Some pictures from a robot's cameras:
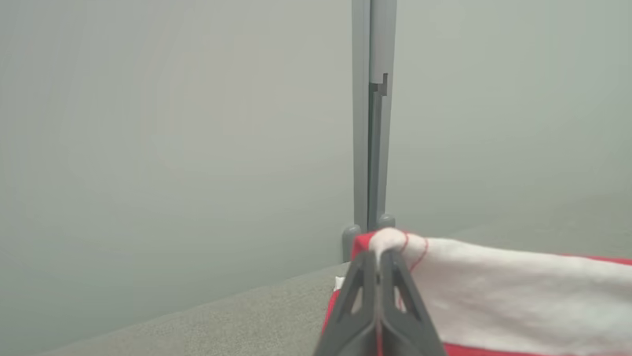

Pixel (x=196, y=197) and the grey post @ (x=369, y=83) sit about 31.7 cm from each other.
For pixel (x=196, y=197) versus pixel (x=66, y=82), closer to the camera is pixel (x=66, y=82).
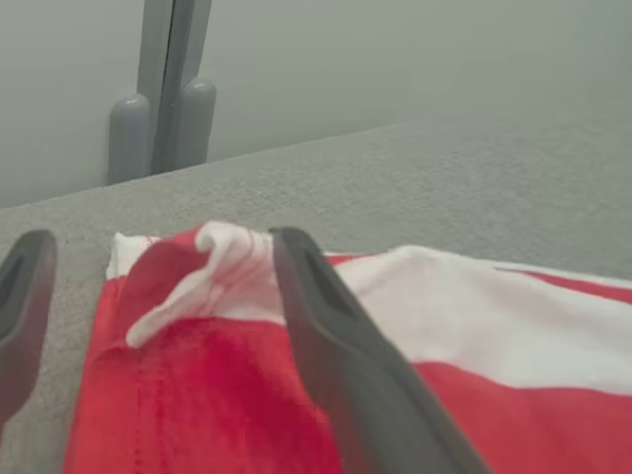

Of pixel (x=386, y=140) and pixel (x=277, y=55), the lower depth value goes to pixel (x=386, y=140).
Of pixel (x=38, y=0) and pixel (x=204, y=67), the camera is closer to pixel (x=38, y=0).
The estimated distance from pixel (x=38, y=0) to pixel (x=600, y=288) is 37.9 cm.
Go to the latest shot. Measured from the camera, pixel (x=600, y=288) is 19.3 cm away.
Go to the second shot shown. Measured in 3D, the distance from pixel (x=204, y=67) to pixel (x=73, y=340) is 42.7 cm.
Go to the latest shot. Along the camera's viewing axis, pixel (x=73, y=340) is 15.0 cm out.
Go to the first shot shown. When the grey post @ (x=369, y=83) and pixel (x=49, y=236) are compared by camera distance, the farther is the grey post @ (x=369, y=83).
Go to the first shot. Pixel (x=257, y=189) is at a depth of 61.9 cm.
